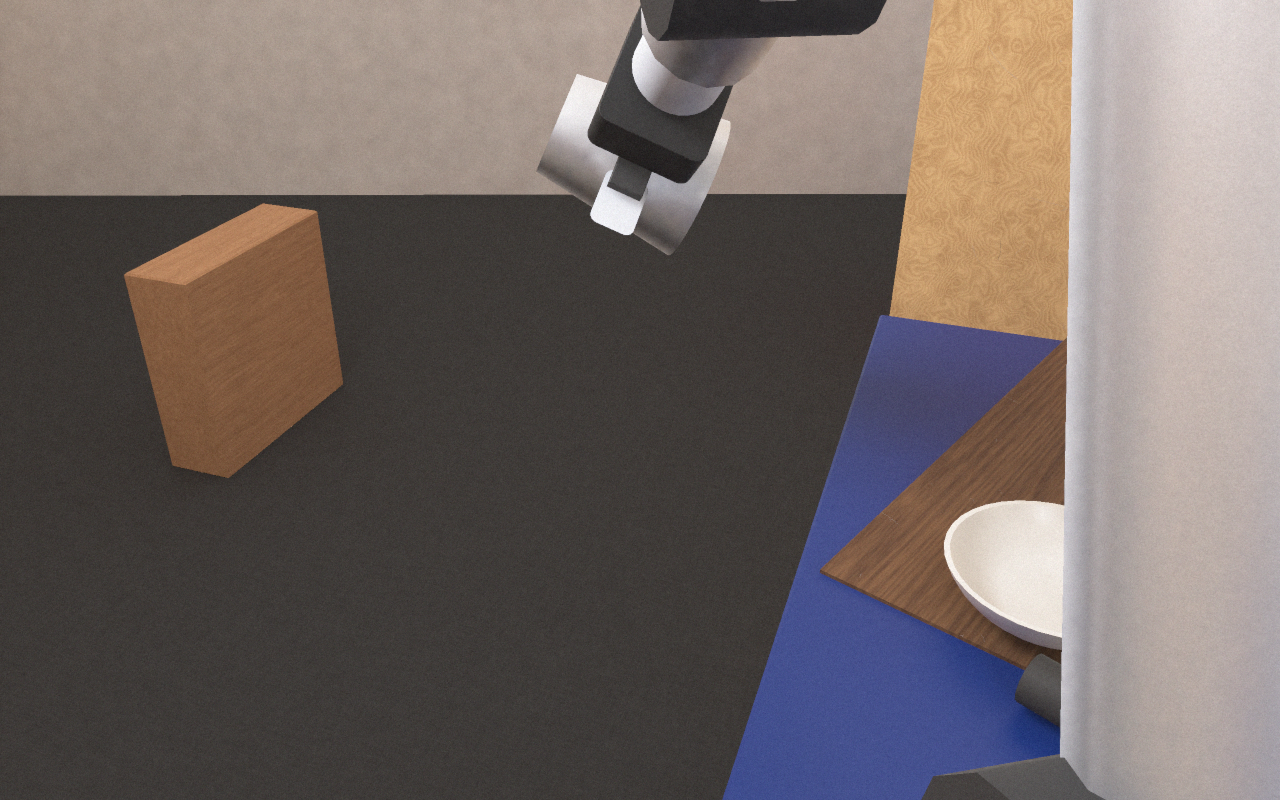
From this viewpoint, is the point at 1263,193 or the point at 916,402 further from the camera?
the point at 916,402

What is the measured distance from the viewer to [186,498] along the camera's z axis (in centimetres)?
218.0

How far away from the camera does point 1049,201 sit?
1032mm

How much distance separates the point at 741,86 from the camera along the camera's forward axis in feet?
12.189

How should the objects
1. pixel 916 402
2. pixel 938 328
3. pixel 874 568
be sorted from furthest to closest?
pixel 938 328, pixel 916 402, pixel 874 568

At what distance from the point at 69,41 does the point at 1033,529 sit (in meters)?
3.917

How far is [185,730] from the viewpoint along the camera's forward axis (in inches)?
64.47

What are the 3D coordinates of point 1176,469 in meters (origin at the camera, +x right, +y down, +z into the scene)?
(0.071, 0.009, 0.137)

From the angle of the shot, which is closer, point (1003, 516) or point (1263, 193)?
point (1263, 193)

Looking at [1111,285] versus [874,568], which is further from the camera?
[874,568]

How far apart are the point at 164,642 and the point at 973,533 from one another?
1.639m

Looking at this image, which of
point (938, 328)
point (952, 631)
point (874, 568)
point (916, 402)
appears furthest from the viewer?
point (938, 328)

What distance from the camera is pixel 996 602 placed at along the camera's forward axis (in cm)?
53.6

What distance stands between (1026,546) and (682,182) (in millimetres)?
270

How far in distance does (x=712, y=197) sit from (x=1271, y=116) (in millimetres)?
3827

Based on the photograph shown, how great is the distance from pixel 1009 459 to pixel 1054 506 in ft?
0.318

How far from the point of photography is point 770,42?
0.456 metres

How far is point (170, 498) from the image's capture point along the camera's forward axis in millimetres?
2179

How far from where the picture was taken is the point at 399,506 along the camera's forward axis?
7.094ft

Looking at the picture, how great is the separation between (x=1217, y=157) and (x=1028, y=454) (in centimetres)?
57.1

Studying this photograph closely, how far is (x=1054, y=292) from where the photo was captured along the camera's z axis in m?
1.073

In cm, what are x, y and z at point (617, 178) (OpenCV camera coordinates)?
(-1.2, -11.4, 53.6)

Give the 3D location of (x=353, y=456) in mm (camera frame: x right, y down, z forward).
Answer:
(-639, 126, 2325)
